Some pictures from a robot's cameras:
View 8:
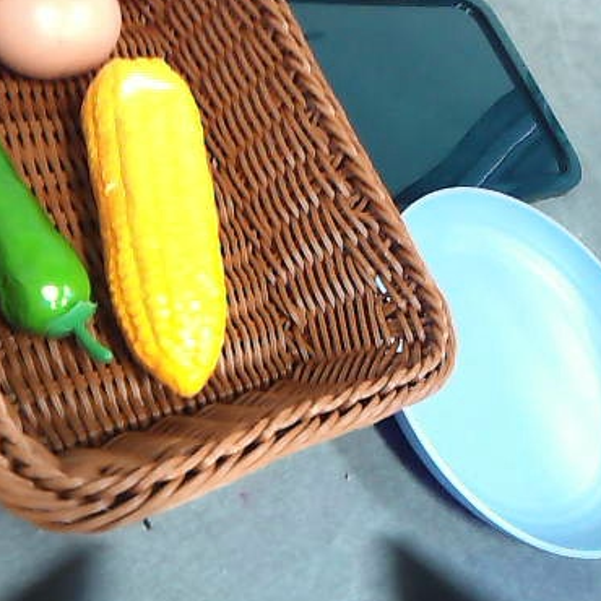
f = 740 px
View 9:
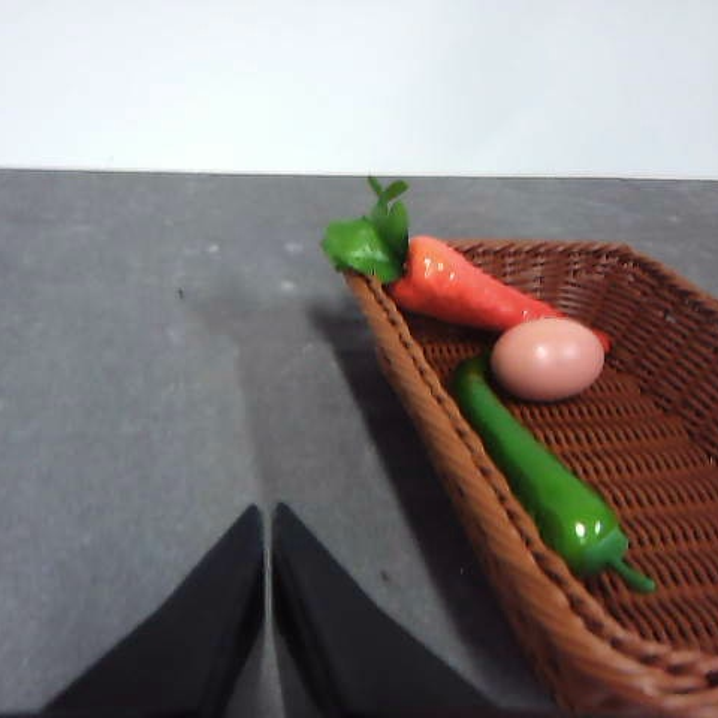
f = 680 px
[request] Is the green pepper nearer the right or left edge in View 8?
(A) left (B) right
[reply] (A)
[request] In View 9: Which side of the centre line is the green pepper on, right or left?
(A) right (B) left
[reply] (A)
